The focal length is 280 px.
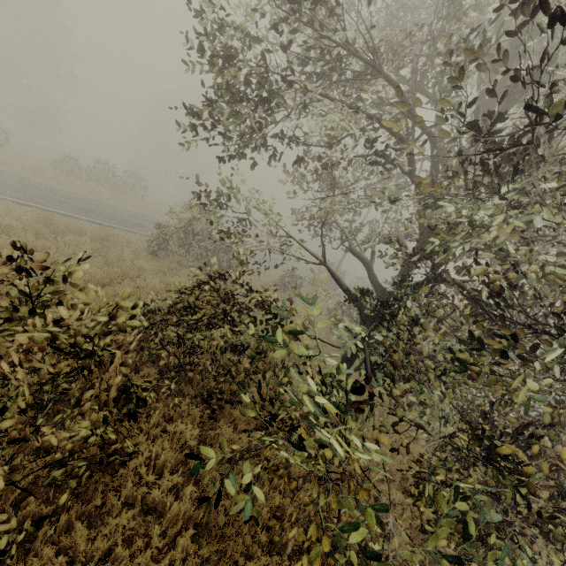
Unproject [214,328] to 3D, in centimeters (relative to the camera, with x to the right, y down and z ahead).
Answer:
(-129, 86, 533)

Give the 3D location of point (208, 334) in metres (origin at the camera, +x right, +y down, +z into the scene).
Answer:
(-1.40, 0.97, 5.31)

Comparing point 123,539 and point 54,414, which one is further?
point 54,414

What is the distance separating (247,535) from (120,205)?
26024mm

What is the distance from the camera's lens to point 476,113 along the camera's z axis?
6.12 m

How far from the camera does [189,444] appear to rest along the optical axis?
4.85 m

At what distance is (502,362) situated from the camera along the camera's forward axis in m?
2.72

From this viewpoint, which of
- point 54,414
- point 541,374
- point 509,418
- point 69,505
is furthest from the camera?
point 541,374

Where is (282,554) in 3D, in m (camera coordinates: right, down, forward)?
(-0.01, 4.06, 4.24)

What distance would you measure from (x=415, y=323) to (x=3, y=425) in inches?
199

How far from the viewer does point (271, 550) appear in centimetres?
329

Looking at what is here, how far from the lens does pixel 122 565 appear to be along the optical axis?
3.06m

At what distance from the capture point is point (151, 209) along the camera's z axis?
94.3ft

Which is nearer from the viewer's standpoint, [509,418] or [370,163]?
[509,418]

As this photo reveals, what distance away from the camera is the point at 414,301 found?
17.3 ft

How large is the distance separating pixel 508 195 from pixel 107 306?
3.95m

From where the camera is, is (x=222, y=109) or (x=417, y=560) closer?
(x=417, y=560)

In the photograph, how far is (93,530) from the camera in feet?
11.0

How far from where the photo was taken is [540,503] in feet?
13.1

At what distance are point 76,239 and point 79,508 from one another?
1066 centimetres

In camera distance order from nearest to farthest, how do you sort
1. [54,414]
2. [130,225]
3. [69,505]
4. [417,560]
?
[417,560]
[69,505]
[54,414]
[130,225]

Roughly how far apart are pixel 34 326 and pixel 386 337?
4.76 metres
